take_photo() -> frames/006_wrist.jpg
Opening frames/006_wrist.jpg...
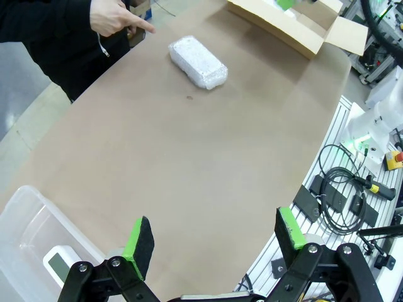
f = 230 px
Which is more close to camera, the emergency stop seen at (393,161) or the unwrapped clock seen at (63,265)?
The unwrapped clock, it seems.
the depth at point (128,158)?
505mm, roughly.
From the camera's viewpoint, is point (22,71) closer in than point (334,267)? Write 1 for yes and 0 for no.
0
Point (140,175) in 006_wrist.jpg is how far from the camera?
497mm, roughly.
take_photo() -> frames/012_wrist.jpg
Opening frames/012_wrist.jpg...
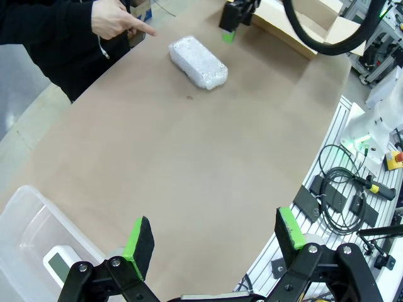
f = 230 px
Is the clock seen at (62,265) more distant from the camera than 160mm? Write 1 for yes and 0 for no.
1
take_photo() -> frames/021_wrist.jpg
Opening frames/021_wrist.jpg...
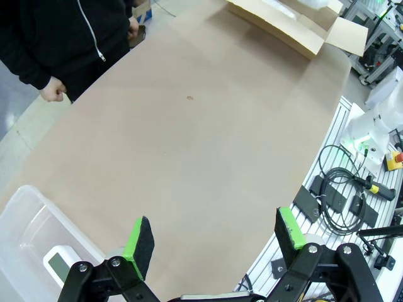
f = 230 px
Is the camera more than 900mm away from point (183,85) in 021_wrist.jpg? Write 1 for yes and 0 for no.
0
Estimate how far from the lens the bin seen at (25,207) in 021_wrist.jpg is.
I'd estimate 385mm.
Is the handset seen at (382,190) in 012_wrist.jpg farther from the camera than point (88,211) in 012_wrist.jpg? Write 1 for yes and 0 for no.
1
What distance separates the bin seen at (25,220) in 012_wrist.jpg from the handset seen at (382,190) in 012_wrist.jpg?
Around 1128mm, point to point.
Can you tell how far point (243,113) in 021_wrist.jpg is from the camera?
About 572mm from the camera.
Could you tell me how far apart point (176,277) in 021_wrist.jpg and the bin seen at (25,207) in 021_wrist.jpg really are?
368mm or so.
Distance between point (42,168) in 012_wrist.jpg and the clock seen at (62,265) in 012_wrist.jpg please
roughly 246mm
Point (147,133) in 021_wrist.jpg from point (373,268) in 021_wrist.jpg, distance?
907mm or so.
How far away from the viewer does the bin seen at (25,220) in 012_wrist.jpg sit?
401mm from the camera.
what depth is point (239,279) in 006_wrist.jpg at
Roughly 448mm from the viewpoint.
